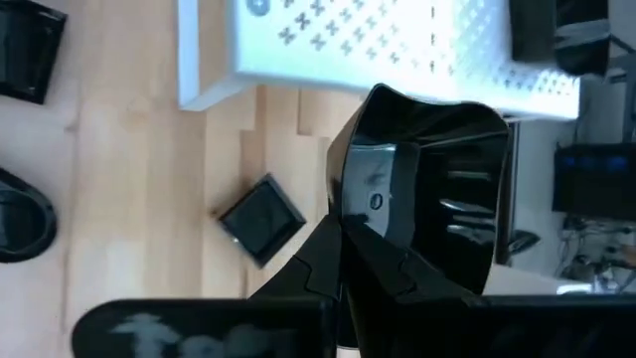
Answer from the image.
How far away from the viewer does the small dark plate at (263, 219) sit?
Approximately 29.8 cm.

Any idea how wide the small dark plate at (263, 219) is?
Approximately 5.9 cm.

